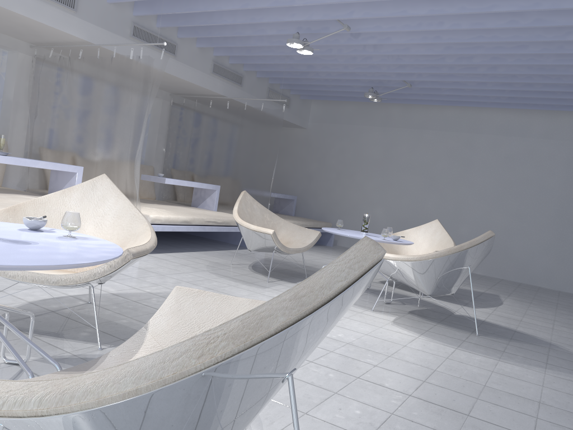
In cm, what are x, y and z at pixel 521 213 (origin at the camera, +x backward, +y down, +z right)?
(-733, -3, 348)

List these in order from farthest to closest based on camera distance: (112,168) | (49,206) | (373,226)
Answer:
(373,226)
(112,168)
(49,206)

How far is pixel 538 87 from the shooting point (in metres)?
5.93

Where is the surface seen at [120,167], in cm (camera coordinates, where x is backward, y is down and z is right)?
(-472, -45, -158)

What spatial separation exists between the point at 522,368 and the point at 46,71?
5.22 metres

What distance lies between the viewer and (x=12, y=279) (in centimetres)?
215

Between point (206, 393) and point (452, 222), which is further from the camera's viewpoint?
point (452, 222)

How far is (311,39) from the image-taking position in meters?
5.48

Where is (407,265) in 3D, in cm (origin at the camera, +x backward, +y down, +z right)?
(-355, 36, 86)

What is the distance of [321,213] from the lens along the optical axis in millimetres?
8955

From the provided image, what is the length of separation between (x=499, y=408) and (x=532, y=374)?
2.40 feet

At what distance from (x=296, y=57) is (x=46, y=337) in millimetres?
5027

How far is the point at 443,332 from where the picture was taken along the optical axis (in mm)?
3482

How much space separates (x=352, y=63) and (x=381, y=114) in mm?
2602

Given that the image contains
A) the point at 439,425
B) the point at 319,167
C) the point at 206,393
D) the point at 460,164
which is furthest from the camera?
the point at 319,167

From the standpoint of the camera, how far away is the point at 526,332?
390cm

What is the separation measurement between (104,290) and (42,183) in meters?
2.74

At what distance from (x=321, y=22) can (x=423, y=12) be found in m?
1.21

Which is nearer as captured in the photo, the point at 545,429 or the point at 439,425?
the point at 439,425

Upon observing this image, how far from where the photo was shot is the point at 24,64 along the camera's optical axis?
548cm

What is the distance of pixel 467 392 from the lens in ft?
7.76

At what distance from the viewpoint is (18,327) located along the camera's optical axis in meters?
2.32

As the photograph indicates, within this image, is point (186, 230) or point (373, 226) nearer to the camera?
point (186, 230)
